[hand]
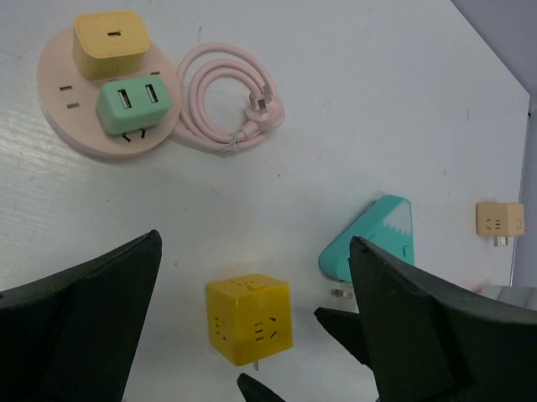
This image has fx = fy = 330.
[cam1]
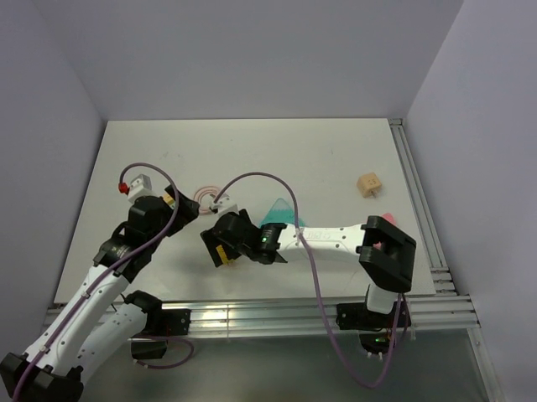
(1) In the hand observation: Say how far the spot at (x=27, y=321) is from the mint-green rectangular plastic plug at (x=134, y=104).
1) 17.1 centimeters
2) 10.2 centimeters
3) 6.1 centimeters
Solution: 1) 17.1 centimeters
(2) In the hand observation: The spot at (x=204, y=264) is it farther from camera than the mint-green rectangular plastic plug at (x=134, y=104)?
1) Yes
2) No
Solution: 1) Yes
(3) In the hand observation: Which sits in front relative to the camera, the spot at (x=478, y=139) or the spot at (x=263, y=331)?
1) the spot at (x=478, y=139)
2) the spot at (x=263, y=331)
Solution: 2) the spot at (x=263, y=331)
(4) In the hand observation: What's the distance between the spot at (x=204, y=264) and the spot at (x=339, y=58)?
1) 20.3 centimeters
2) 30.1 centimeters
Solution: 2) 30.1 centimeters
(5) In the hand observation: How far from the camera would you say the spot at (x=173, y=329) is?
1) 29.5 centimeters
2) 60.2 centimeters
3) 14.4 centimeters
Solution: 1) 29.5 centimeters
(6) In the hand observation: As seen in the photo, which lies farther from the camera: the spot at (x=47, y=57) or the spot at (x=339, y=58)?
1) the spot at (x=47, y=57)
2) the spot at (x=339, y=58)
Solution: 2) the spot at (x=339, y=58)
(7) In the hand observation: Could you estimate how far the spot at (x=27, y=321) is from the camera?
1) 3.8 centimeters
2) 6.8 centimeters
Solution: 2) 6.8 centimeters
